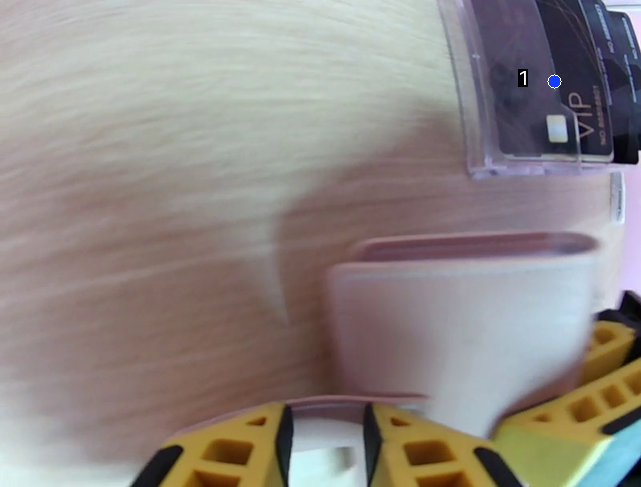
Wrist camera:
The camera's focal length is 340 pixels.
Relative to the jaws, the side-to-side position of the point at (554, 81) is 91 mm right.
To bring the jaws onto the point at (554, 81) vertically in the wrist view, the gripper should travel 100 mm up.
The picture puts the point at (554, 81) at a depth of 95 mm.
